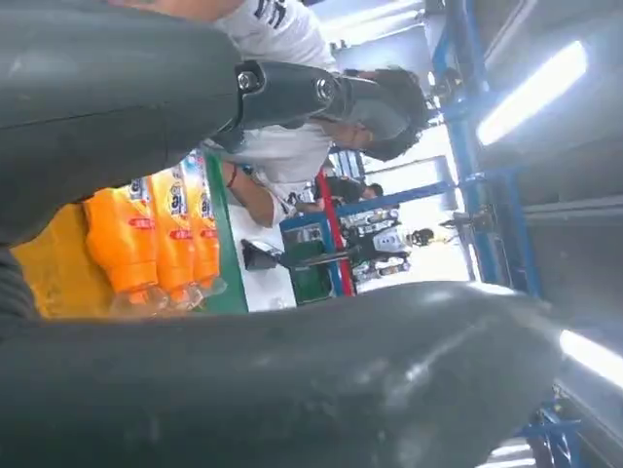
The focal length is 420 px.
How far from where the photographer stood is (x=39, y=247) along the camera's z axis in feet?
1.30

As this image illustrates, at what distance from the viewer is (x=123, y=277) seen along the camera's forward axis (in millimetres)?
439

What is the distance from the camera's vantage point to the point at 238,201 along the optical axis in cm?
111.7

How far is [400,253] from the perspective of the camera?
3922mm

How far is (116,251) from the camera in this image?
16.83 inches
